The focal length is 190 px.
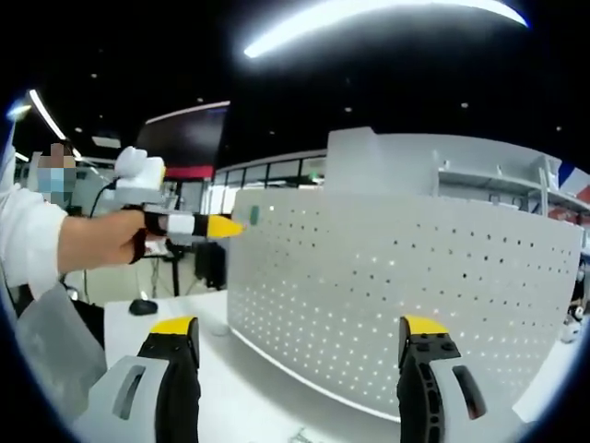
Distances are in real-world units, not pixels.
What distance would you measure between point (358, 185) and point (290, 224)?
102.35 inches

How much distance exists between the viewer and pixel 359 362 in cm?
24.5

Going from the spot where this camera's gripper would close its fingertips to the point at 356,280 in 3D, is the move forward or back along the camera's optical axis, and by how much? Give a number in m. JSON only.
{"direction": "forward", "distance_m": 0.135}

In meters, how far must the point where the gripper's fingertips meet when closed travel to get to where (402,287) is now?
0.156

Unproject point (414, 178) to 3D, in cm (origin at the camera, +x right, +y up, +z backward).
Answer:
(158.8, 67.7, -227.9)

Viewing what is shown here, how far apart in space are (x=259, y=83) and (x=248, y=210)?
2591mm

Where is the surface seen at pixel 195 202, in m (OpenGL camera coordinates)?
(-2.832, 0.704, -4.857)

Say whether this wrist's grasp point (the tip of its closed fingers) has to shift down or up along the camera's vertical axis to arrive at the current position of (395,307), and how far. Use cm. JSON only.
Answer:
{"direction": "down", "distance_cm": 5.1}

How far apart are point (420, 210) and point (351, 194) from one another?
102 mm

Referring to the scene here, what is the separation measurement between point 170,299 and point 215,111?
744 mm

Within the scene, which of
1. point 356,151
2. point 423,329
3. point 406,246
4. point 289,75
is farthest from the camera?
point 356,151

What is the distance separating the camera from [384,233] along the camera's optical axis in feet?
0.789

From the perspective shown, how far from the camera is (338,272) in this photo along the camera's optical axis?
280mm

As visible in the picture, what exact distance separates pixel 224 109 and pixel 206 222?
2.132 ft

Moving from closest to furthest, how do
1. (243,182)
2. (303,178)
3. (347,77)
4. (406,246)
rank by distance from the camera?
1. (406,246)
2. (347,77)
3. (303,178)
4. (243,182)

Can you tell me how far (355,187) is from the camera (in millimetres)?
2728

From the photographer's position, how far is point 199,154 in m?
0.660

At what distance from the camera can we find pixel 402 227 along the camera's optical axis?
8.89 inches

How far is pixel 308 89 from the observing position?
212.5cm

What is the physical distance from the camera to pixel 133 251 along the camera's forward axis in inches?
7.48

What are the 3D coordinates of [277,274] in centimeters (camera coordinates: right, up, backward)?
(-4.0, -8.7, -35.8)

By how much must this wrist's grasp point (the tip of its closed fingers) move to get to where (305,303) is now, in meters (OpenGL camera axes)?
(0.001, -0.072, -0.187)

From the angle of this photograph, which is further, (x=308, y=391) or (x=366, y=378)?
(x=308, y=391)

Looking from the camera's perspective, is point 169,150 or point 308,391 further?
point 169,150

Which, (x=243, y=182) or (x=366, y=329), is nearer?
(x=366, y=329)

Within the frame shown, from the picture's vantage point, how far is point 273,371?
12.94 inches

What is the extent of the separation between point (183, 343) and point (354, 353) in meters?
0.272
